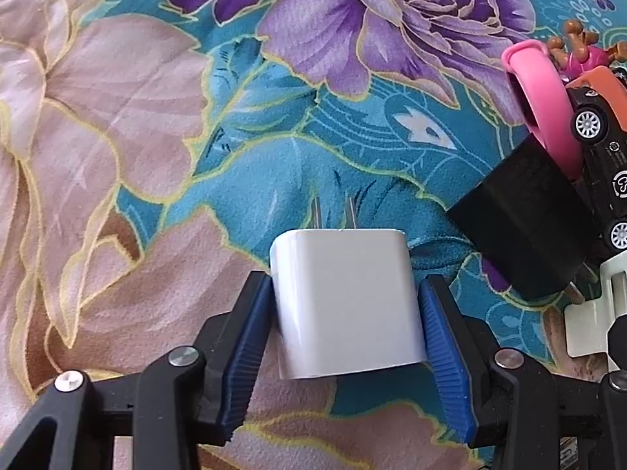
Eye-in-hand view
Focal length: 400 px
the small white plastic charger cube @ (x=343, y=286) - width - 3.9 centimetres
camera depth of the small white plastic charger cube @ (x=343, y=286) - 10.5 centimetres
